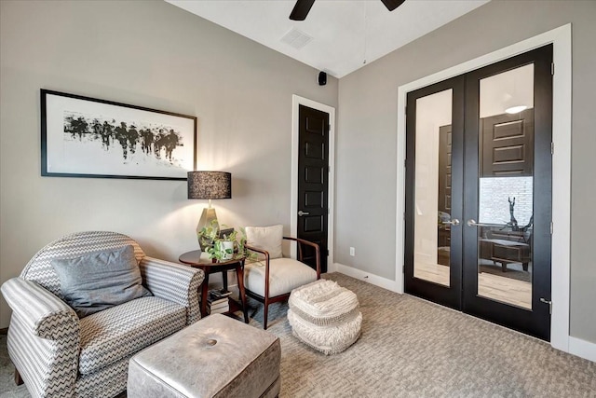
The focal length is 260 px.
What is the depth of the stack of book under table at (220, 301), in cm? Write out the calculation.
Edge pixels: (219, 289), (219, 313)
Real size: about 22.6 cm
Size in the image = 313 - 289 = 24 px
Depth = focal length * real size / size in the image = 260 * 22.6 / 24 = 244.8 cm
